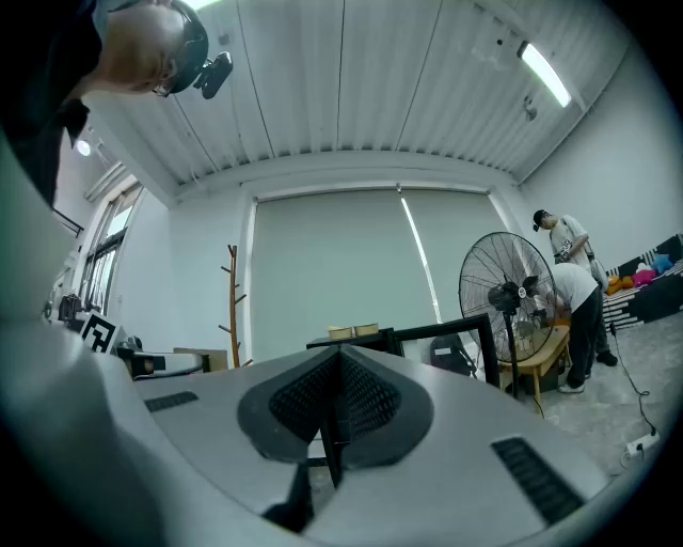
### What distance separates point [238, 171] from the camera?
1.51 metres, roughly.

### Please report the distance between the lens and point [295, 251].
Looks like 1.51 metres.

### Is it the case that point [270, 126] lies farther from the camera than point [245, 158]? Write 1 for yes and 0 for no.
0

### Report the depth value at point [199, 233].
Depth: 1.36 metres.

### Give the 3D distance separating point [304, 265] and point [225, 234].
approx 0.85 metres

### Is point [304, 265] out past 3 metres from the camera? Write 1 for yes and 0 for no.
0

